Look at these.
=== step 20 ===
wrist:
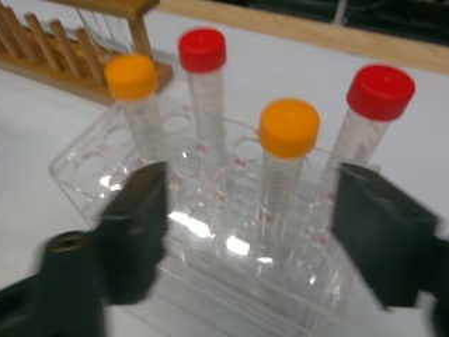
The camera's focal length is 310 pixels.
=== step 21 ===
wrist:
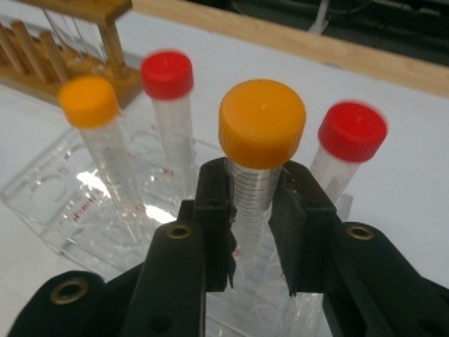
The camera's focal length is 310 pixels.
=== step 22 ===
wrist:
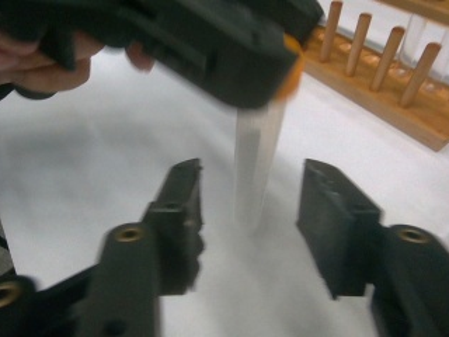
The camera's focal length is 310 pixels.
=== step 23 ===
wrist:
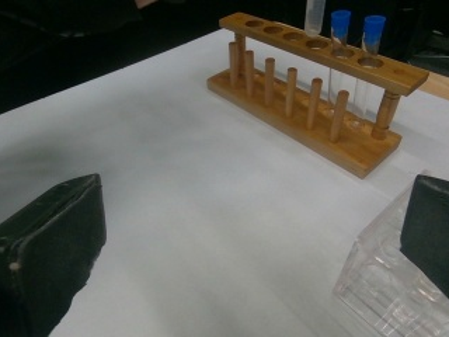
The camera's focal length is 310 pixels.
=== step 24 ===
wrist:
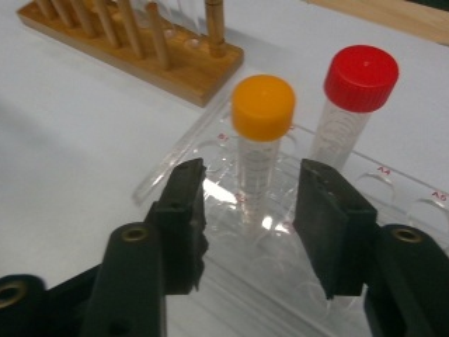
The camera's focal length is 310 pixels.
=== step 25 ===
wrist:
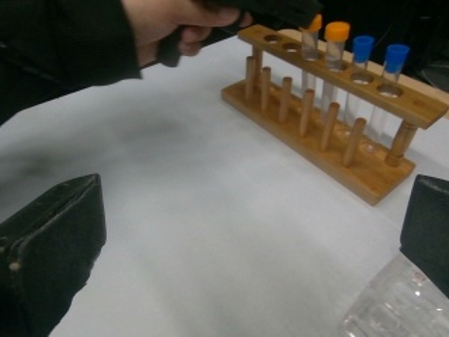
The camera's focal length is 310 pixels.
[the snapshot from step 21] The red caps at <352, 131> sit 10.0 centimetres from the camera.
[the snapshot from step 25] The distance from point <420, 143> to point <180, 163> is 27.6 centimetres.
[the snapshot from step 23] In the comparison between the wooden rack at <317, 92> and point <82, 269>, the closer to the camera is point <82, 269>.
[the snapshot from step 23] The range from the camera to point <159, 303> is 22.0 centimetres.
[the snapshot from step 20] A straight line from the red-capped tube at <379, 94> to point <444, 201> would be 16.8 centimetres long.
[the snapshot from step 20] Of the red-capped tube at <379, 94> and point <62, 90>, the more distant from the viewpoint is point <62, 90>.
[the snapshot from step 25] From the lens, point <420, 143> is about 35.1 centimetres away.
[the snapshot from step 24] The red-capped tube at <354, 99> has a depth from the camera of 9.5 centimetres.
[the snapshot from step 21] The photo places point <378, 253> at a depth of 6.3 centimetres.
